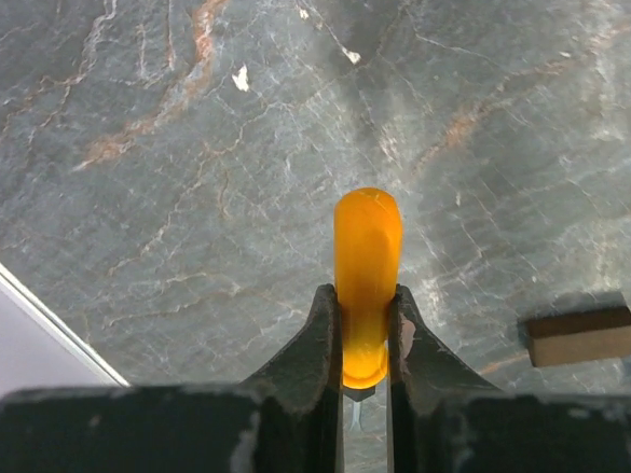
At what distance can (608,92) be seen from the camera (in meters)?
0.180

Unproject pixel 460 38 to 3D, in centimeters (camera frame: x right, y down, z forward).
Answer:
(5.7, -7.8, 17.7)

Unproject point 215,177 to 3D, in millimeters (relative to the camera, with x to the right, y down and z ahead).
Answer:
(-48, -29, 234)

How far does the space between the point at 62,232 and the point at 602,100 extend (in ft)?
0.907

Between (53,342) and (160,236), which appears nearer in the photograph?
(160,236)

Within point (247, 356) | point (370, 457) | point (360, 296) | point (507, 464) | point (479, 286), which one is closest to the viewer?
point (507, 464)

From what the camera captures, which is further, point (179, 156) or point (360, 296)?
point (179, 156)

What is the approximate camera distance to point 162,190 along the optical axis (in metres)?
0.243

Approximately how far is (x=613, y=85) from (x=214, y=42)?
165 millimetres

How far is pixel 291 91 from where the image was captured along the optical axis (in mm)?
201

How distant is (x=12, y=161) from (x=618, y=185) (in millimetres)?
292

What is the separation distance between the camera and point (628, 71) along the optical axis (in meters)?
0.174

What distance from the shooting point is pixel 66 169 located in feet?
0.796

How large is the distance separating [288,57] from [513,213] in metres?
0.130

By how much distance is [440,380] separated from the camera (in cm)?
7.4

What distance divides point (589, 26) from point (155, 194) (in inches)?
8.23

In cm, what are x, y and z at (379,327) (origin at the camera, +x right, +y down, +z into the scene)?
(1.5, 2.0, 10.5)

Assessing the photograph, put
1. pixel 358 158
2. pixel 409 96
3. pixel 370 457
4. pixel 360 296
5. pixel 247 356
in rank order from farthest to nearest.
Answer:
pixel 370 457, pixel 247 356, pixel 358 158, pixel 409 96, pixel 360 296

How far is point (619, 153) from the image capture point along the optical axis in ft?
0.644

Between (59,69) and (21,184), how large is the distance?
73 mm

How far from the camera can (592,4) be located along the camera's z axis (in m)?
0.162

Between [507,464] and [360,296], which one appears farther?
[360,296]

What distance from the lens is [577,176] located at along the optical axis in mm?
206
